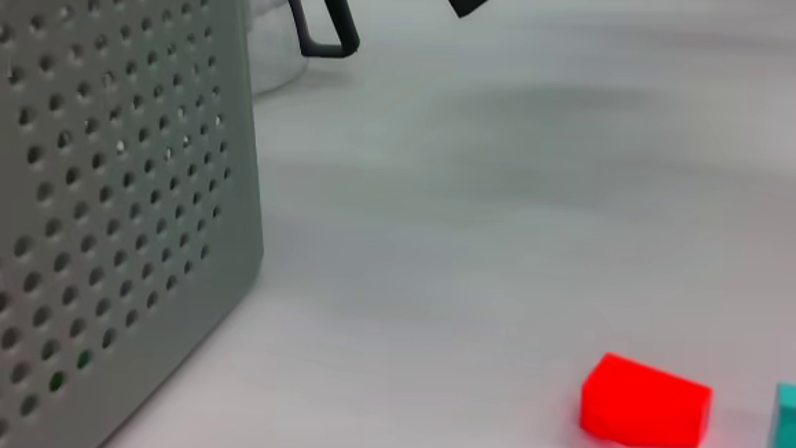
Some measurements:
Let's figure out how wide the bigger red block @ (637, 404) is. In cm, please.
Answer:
2.3 cm
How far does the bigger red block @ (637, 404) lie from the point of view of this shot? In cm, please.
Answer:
24.1 cm
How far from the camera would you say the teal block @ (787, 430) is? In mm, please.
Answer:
214 mm
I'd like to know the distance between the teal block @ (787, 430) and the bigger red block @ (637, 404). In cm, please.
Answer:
4.0 cm
